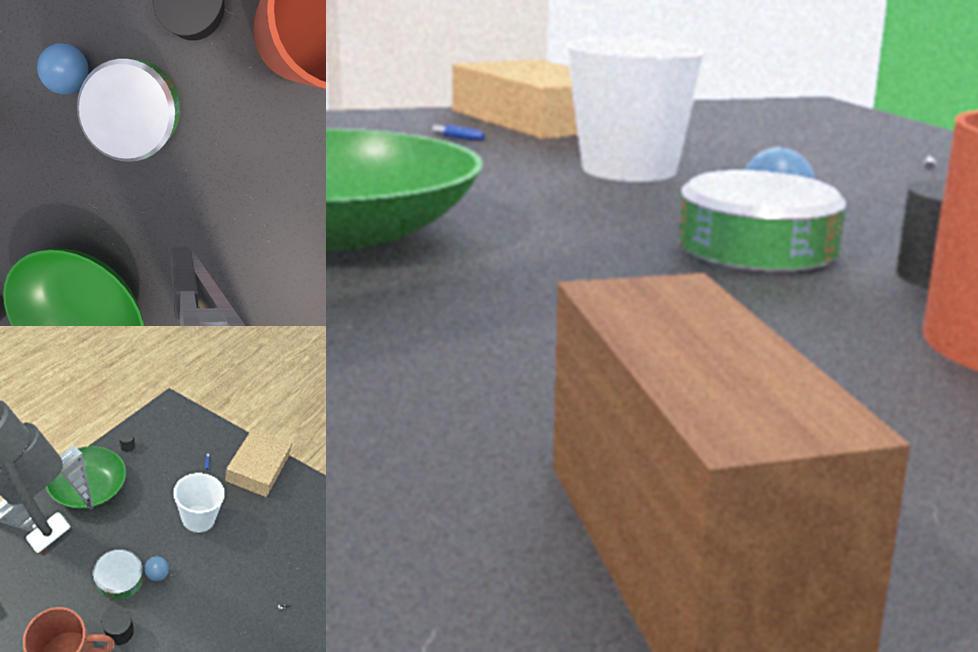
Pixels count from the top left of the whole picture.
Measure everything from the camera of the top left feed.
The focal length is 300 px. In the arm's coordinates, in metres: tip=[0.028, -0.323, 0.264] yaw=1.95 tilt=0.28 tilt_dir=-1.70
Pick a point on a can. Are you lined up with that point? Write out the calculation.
Can: at (128, 108)
Spot straight below the gripper: (177, 132)
Offset right in the image ≈ -0.034 m
Offset up in the image ≈ 0.026 m
Image right, in the arm's axes = (cos(yaw), sin(yaw)) = (cos(1.95), sin(1.95)) = (-0.370, 0.929)
Image up, in the arm's axes = (-sin(yaw), cos(yaw)) = (-0.929, -0.370)
Move = offset right · image right + offset up · image up = -0.034 · (-0.370, 0.929) + 0.026 · (-0.929, -0.370) = (-0.012, -0.041) m
Goal = tip + move = (0.028, -0.323) + (-0.012, -0.041) = (0.016, -0.364) m
Length of the move = √((-0.012)² + (-0.041)²) = 0.043 m
Lined up (within 0.02 m)? 0.043 ≥ 0.02, so no
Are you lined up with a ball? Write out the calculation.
Ball: at (62, 68)
Spot straight below the gripper: (177, 132)
Offset right in the image ≈ -0.086 m
Offset up in the image ≈ 0.059 m
Image right, in the arm's axes = (cos(yaw), sin(yaw)) = (cos(1.95), sin(1.95)) = (-0.370, 0.929)
Image up, in the arm's axes = (-sin(yaw), cos(yaw)) = (-0.929, -0.370)
Move = offset right · image right + offset up · image up = -0.086 · (-0.370, 0.929) + 0.059 · (-0.929, -0.370) = (-0.023, -0.102) m
Goal = tip + move = (0.028, -0.323) + (-0.023, -0.102) = (0.005, -0.425) m
Length of the move = √((-0.023)² + (-0.102)²) = 0.105 m
Lined up (within 0.02 m)? 0.105 ≥ 0.02, so no
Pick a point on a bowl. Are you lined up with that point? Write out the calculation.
Bowl: at (71, 305)
Spot straight below the gripper: (177, 132)
Offset right in the image ≈ -0.127 m
Offset up in the image ≈ -0.212 m
Image right, in the arm's axes = (cos(yaw), sin(yaw)) = (cos(1.95), sin(1.95)) = (-0.370, 0.929)
Image up, in the arm's axes = (-sin(yaw), cos(yaw)) = (-0.929, -0.370)
Move = offset right · image right + offset up · image up = -0.127 · (-0.370, 0.929) + (-0.212) · (-0.929, -0.370) = (0.244, -0.040) m
Goal = tip + move = (0.028, -0.323) + (0.244, -0.040) = (0.272, -0.363) m
Length of the move = √(0.244² + (-0.040)²) = 0.247 m
Lined up (within 0.02 m)? 0.247 ≥ 0.02, so no
